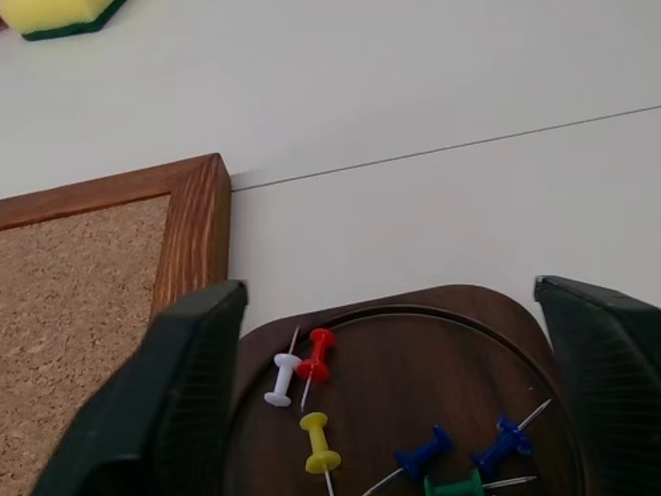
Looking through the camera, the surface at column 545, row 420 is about 12.5 cm away.
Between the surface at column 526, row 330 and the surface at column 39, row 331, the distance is 14.9 cm.
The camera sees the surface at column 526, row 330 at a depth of 14.1 cm.
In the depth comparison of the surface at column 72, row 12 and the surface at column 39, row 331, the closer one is the surface at column 39, row 331.
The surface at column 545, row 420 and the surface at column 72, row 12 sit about 36.8 cm from each other.
